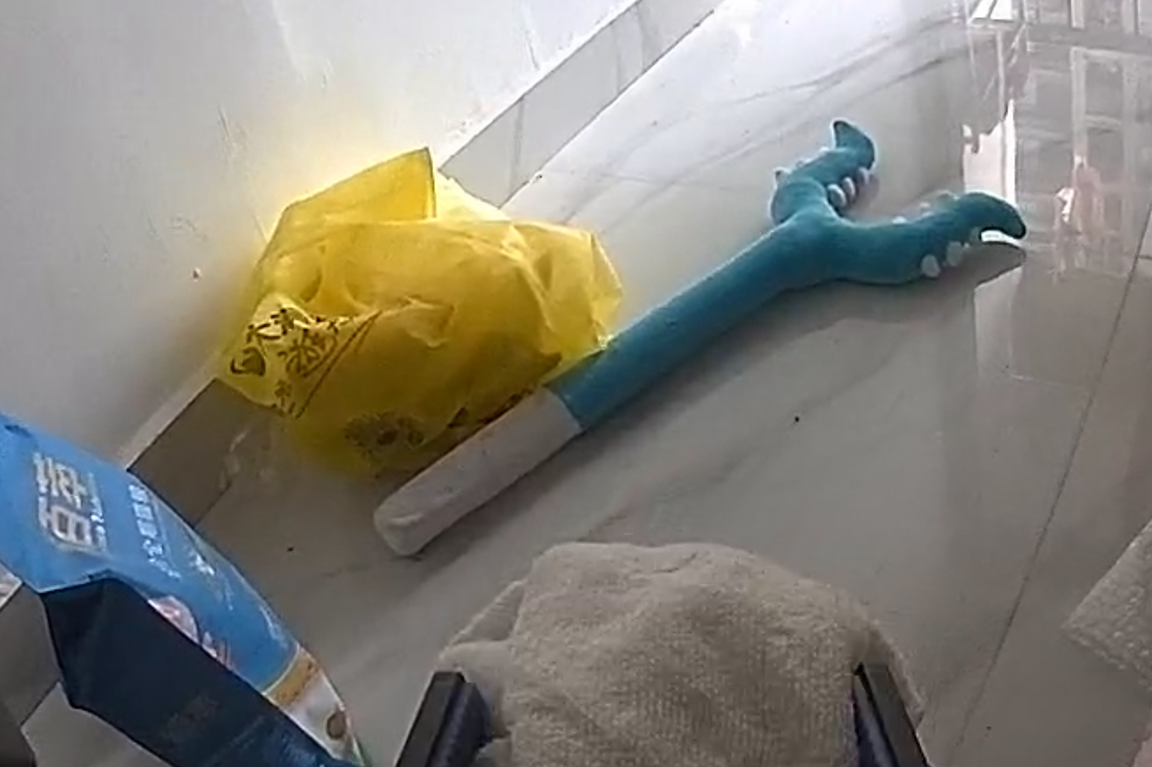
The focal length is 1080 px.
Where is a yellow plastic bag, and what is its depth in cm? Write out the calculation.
Position in the image: (401, 310)
Endpoints: (349, 465), (481, 204)
Span in the image = √((481 - 349)² + (465 - 204)²) = 292 px
Real span ≈ 25.0 cm
Distance from the camera = focal length × real span / span in the image = 1080 × 25.0 / 292 = 92.5 cm
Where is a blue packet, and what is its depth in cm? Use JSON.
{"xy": [157, 627], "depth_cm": 53.9}
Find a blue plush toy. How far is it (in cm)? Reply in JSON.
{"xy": [813, 247], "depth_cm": 97.8}
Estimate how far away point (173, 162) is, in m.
0.86
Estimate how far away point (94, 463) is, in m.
0.63
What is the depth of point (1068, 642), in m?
0.67
